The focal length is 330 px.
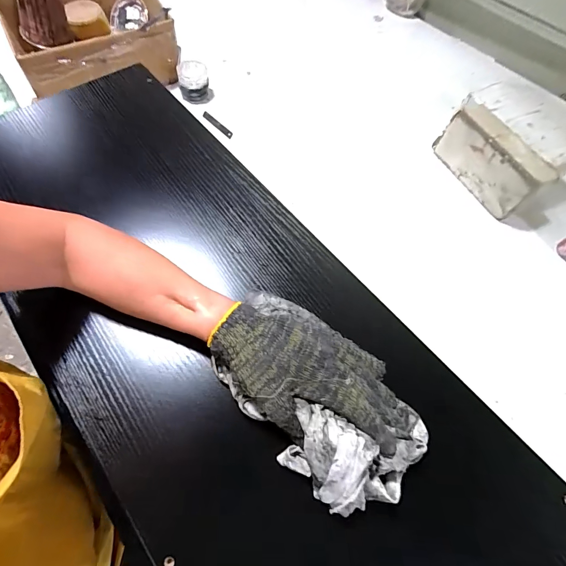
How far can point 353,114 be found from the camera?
138.0 cm

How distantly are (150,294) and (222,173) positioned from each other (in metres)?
0.303

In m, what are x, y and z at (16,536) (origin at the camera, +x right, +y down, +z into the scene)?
(-0.170, 0.161, 0.201)

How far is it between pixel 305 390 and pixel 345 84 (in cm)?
138.6

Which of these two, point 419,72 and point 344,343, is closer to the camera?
point 344,343

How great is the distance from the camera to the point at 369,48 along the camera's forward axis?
111.2 centimetres

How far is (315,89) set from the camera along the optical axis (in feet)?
4.477

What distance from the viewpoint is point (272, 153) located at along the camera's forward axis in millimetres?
1773

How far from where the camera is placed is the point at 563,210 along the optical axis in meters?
0.700

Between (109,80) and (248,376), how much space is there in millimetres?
529

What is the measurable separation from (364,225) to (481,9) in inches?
28.54

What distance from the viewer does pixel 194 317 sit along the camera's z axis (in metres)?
0.304

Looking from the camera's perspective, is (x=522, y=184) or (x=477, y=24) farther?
(x=477, y=24)

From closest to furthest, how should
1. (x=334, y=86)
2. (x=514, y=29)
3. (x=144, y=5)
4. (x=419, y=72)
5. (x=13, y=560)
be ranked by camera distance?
(x=13, y=560) → (x=144, y=5) → (x=514, y=29) → (x=419, y=72) → (x=334, y=86)

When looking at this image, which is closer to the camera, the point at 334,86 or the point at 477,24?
the point at 477,24

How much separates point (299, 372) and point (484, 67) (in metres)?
1.121

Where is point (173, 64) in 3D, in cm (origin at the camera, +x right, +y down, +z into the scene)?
(-26.0, -51.2, 75.1)

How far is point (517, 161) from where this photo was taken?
1.999 feet

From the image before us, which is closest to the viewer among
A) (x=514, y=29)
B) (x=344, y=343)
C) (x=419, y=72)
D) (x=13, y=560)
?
(x=13, y=560)

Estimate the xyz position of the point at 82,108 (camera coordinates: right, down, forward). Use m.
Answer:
(-0.354, -0.305, 0.549)

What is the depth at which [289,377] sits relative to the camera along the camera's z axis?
0.271 meters

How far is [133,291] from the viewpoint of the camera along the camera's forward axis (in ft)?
0.970

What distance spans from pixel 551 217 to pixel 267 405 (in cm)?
71.1
